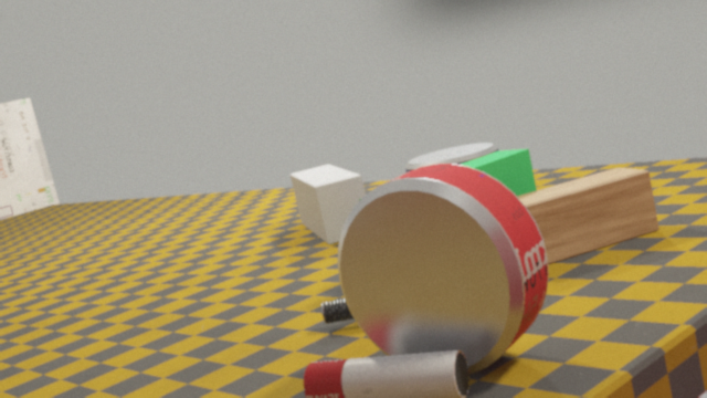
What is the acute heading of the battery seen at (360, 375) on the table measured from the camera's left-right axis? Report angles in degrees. about 22 degrees
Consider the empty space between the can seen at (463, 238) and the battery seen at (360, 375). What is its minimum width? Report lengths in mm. about 4 mm
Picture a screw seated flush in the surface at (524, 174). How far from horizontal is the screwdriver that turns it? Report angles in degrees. about 0 degrees
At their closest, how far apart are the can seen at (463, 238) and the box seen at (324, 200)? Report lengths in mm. about 290 mm
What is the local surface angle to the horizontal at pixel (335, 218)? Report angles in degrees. about 90 degrees
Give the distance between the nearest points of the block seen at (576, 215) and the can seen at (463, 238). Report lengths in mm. about 108 mm
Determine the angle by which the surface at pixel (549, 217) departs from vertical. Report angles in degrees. about 0 degrees
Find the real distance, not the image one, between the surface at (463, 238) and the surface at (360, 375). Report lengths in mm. about 68 mm
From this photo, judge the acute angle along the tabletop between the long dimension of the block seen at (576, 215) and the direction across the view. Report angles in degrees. about 17 degrees
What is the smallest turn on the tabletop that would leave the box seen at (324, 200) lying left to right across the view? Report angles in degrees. about 77 degrees
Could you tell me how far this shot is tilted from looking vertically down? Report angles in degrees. about 81 degrees
